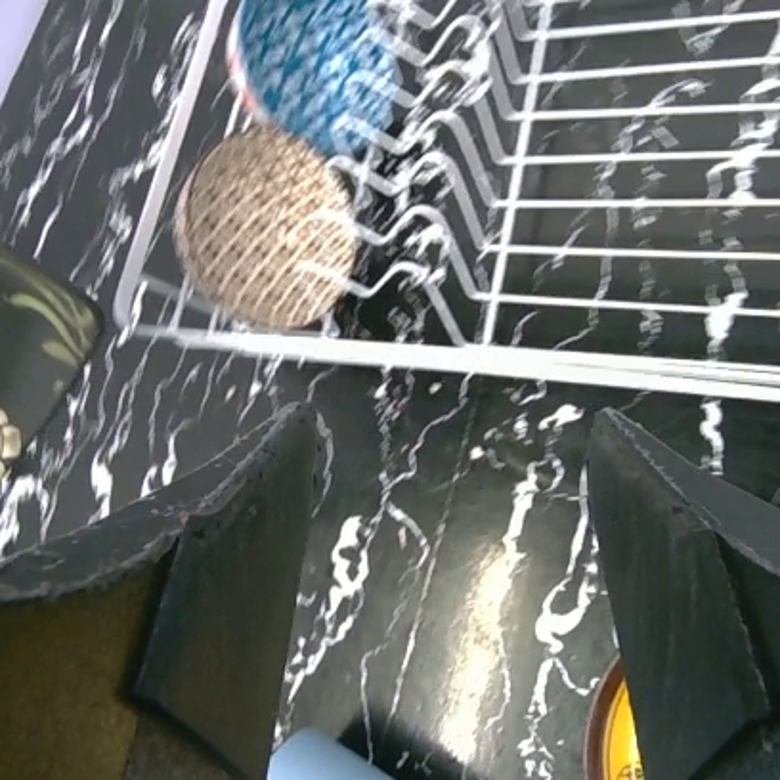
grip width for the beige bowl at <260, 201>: 0.107 m
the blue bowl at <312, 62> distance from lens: 0.474 m
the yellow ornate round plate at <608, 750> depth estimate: 0.347 m
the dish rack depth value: 0.438 m
